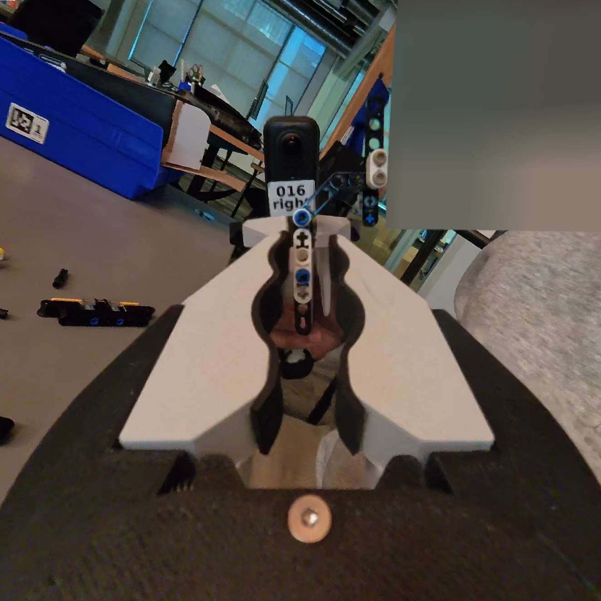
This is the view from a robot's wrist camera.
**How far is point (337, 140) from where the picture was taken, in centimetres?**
246.4 centimetres

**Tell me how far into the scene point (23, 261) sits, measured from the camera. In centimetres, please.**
26.0 centimetres

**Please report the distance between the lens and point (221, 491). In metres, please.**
0.058 metres

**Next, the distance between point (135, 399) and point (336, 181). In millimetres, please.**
117 millimetres

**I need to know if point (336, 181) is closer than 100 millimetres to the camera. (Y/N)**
N

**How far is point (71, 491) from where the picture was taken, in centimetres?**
6.1 centimetres

